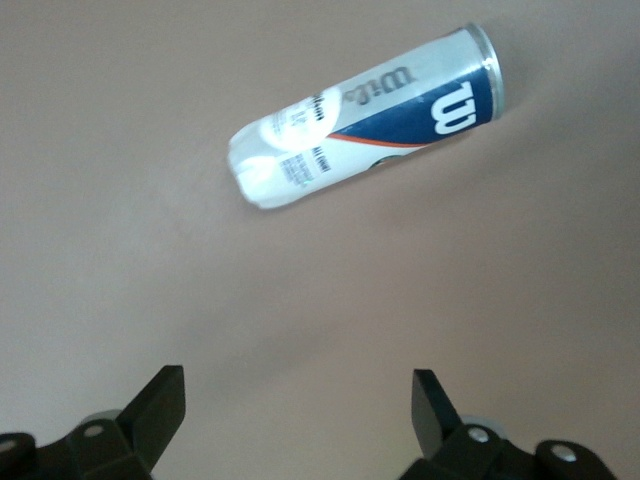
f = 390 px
What translation, sideways and vertical only, points the jaws at the can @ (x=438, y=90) (centimeters)? Format: JSON Count right and up as positive. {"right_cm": 9.3, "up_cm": 16.2}
What is the projected distance from the fingertips to the can along the approach direction (centimeters)? Format: JSON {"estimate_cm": 12.6}
